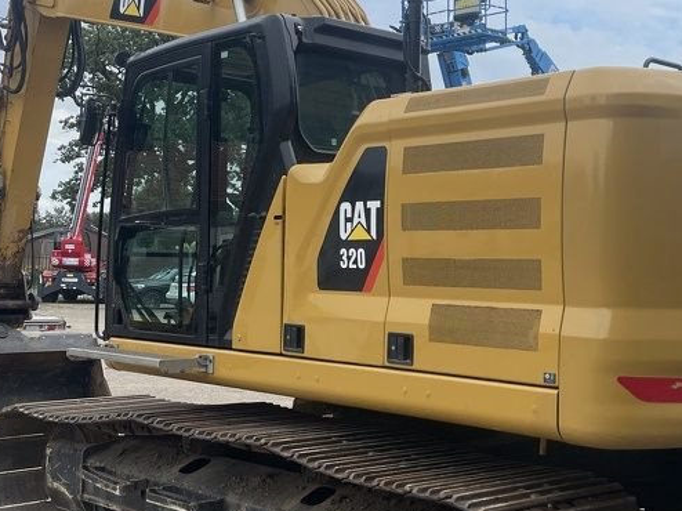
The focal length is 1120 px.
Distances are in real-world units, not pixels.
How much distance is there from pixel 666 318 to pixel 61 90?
22.8 ft

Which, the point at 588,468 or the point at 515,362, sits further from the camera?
the point at 588,468

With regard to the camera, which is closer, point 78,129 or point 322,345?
point 322,345

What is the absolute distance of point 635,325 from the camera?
142 inches

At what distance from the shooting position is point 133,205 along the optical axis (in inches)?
236

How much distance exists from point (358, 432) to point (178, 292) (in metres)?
1.20

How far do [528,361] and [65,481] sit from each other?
3699mm

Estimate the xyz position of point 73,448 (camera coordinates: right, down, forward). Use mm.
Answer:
(-1519, 1102, 6562)

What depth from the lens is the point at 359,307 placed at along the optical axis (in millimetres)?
4522

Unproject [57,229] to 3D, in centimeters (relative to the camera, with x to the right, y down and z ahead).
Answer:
(-789, -71, 3219)

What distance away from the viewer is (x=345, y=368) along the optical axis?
179 inches

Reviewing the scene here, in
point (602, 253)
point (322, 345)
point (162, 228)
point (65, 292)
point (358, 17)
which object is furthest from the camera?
point (65, 292)

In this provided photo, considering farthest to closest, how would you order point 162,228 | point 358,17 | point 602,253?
point 358,17 → point 162,228 → point 602,253

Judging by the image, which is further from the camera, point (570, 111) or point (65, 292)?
point (65, 292)

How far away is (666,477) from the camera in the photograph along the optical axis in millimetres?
5542

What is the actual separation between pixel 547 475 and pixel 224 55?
2483mm

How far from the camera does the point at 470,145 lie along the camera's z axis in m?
4.14

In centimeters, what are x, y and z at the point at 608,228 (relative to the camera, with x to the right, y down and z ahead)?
(88, -9, 365)

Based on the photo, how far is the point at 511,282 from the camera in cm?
396

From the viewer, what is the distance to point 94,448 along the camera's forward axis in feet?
21.3

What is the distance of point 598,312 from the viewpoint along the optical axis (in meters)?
3.66

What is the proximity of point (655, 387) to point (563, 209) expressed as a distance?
67 centimetres

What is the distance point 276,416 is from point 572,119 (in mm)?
2542
